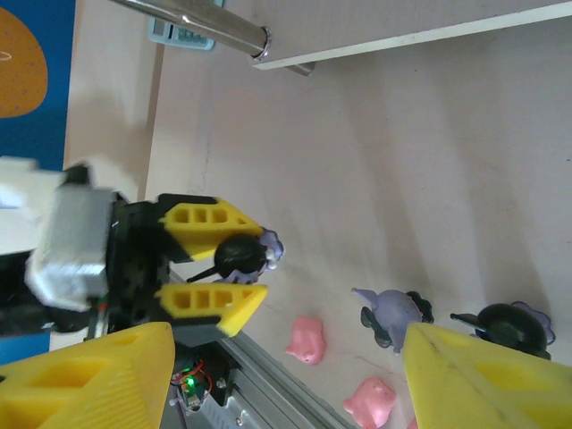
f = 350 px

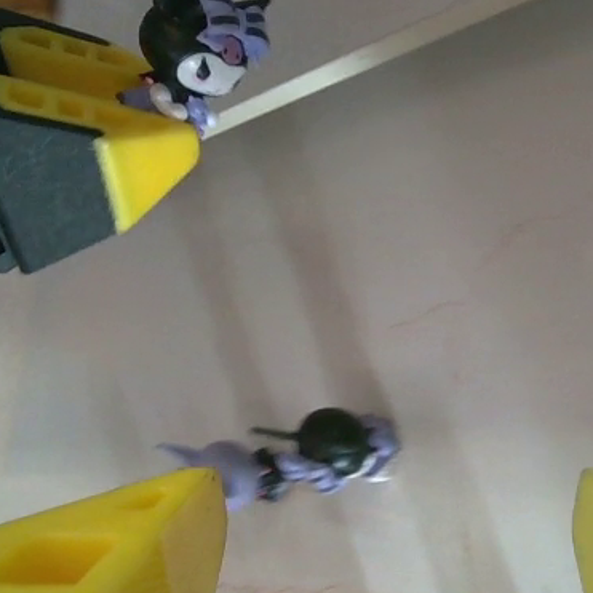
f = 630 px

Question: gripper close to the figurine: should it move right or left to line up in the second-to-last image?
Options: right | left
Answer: right

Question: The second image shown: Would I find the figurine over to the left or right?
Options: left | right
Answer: left

